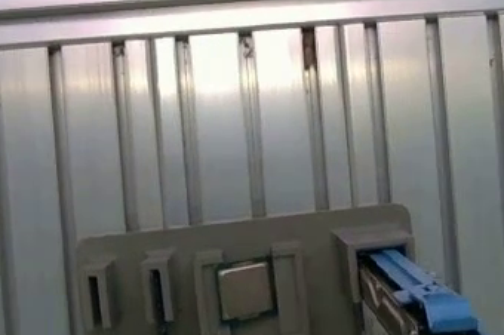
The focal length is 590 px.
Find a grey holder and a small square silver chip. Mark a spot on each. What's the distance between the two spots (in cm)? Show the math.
Grey holder: pixel (319, 234), depth ≈ 36.4 cm
Small square silver chip: pixel (243, 291), depth ≈ 35.3 cm
Difference in the image plane ≈ 5.6 cm
Depth difference = 36.4 - 35.3 = 1.1 cm
Total distance = √(difference in the image plane² + depth difference²) = √(5.6² + 1.1²) = 5.7 cm
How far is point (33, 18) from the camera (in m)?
0.37
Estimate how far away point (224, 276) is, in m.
0.35
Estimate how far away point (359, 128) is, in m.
0.37
